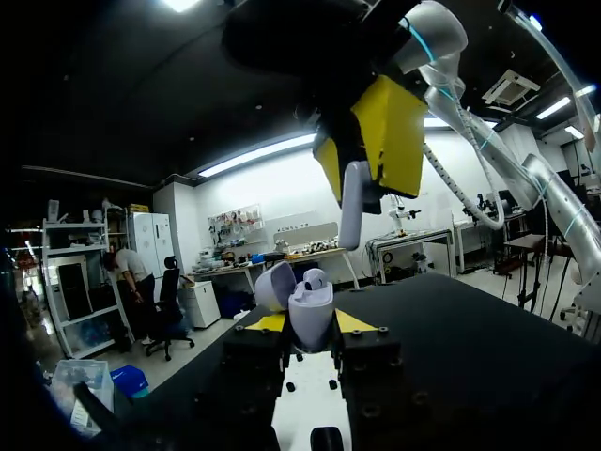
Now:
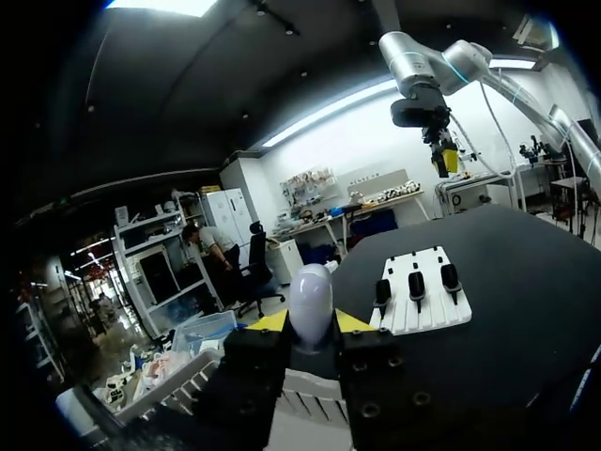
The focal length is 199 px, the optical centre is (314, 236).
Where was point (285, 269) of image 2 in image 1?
[197, 311]
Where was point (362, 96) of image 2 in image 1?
[308, 141]
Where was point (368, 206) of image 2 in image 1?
[291, 257]
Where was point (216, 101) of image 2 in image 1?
[168, 114]
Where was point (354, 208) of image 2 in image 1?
[277, 257]
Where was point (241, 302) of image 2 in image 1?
[151, 338]
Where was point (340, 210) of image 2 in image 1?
[261, 258]
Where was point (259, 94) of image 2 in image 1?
[210, 118]
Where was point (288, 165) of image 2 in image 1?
[221, 200]
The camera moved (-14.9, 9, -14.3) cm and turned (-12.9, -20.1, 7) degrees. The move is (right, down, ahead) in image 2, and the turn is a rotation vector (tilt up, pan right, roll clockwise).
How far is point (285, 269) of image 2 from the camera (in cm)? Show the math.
Match in image 1: (197, 311)
Lens distortion: too large to triangulate
Estimated depth ≈ 290.1 cm
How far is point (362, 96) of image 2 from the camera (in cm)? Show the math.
Match in image 1: (308, 141)
Lens distortion: too large to triangulate
Estimated depth ≈ 246.6 cm
